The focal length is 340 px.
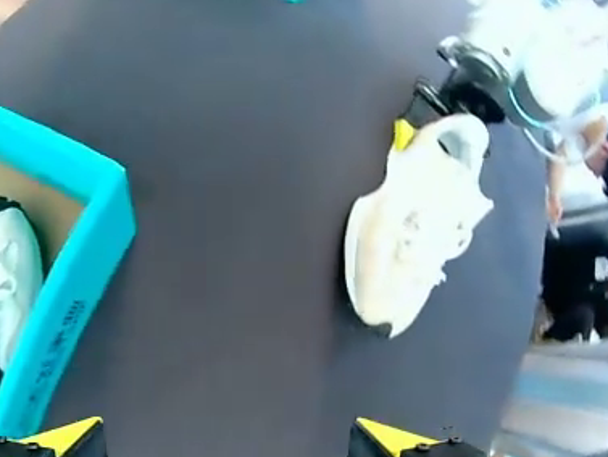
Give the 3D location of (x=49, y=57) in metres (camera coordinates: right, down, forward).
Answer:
(-0.274, -0.223, 0.283)

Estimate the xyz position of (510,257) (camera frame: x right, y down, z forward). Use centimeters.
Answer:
(37.4, 3.1, 53.2)

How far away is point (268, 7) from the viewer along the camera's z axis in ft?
1.390

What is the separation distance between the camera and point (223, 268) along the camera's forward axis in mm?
316

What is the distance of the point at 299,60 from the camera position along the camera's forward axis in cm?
41.6

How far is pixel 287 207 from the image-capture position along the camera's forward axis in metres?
0.359

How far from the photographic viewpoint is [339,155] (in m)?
0.403

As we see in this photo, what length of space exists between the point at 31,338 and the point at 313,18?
0.524 metres

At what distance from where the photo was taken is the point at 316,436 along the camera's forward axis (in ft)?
1.052

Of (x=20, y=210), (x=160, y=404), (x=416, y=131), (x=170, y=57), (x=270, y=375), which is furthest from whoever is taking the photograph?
(x=416, y=131)

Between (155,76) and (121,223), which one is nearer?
(121,223)

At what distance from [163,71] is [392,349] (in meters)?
0.414

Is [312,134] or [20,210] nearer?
[20,210]

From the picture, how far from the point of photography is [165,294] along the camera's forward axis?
288 mm

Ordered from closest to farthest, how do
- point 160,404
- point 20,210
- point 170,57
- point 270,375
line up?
point 20,210, point 160,404, point 270,375, point 170,57

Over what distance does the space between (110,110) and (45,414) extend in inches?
12.33

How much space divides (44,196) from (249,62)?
0.278m

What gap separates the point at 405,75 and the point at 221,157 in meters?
0.353

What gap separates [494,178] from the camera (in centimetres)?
55.3

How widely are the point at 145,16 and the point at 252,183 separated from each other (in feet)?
0.877

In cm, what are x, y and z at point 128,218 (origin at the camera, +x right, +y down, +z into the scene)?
(-13.1, -1.1, 23.4)

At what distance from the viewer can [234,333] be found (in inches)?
12.09

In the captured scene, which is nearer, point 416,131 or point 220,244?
point 220,244
